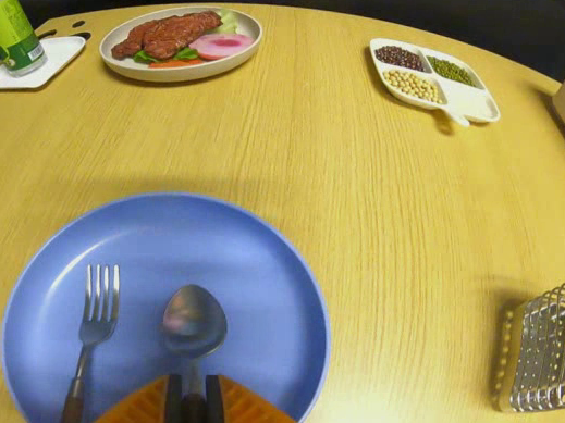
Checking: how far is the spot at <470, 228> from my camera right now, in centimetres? roughly 28.1 cm
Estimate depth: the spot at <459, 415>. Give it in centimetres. roughly 19.0 cm
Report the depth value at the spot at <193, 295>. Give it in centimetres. roughly 21.4 cm
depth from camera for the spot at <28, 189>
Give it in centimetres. roughly 27.0 cm
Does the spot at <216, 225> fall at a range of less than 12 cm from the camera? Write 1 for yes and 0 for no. 0
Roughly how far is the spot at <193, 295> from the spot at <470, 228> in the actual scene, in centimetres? roughly 23.6 cm
